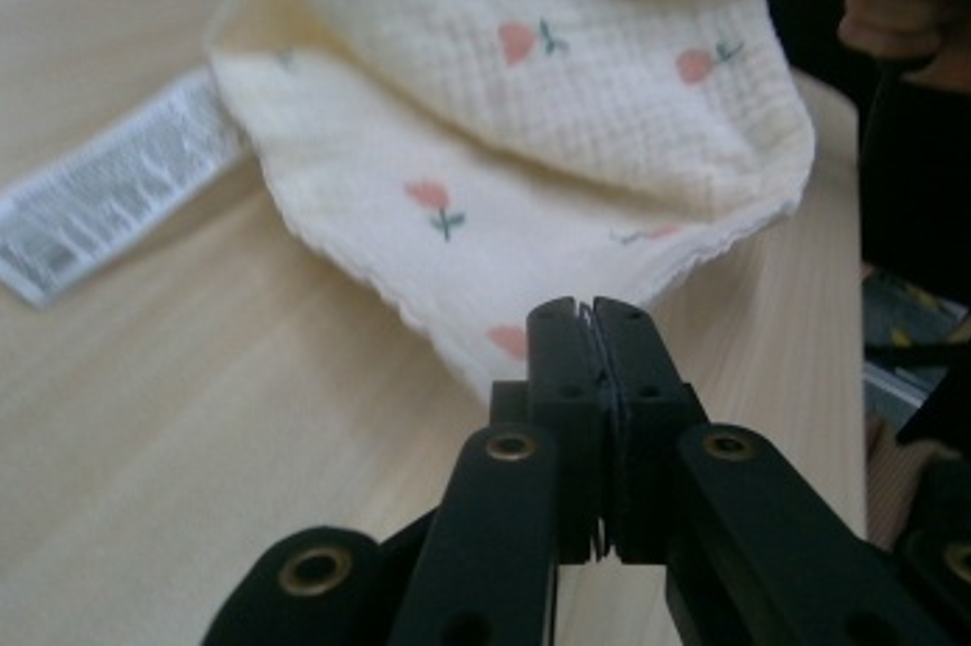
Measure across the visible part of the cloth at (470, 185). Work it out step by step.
True size ≈ 17.0 cm
Endpoints: (270, 185), (801, 185)
Size in the image = 801 − 270 = 531 px
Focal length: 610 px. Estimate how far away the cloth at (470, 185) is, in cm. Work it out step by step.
Depth = focal length × true size / size in the image = 610 × 17.0 / 531 = 19.5 cm
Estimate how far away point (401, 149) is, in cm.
21.1
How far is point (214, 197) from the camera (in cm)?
19.6
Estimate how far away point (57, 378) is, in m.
0.144
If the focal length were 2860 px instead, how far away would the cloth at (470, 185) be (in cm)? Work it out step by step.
Depth = focal length × true size / size in the image = 2860 × 17.0 / 531 = 91.6 cm
